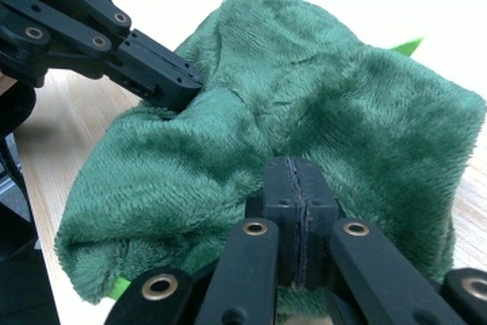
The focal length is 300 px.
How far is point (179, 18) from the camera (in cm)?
26.8
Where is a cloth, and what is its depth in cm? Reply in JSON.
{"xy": [315, 87], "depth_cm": 12.4}
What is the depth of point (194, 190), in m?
0.102
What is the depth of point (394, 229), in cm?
9.5
